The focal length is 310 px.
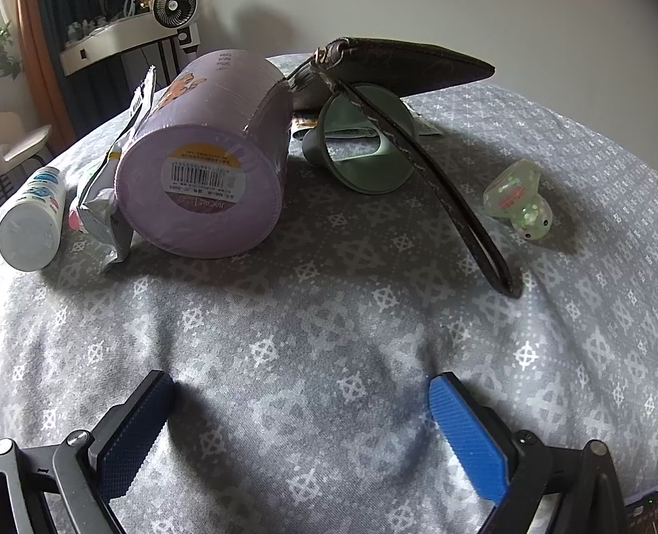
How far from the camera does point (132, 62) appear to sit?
4.221ft

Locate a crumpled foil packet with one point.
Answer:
(109,203)

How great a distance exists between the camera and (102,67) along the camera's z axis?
1.190 m

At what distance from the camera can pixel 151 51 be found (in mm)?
1184

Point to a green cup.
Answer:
(367, 144)

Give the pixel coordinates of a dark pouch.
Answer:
(393, 71)

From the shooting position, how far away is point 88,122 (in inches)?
51.58

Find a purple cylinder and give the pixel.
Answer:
(208,153)

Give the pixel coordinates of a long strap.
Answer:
[447,188]

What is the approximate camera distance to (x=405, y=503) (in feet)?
0.300

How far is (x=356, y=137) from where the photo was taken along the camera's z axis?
9.42 inches

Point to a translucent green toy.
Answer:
(519, 200)

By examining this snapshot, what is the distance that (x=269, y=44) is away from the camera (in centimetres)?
118.5
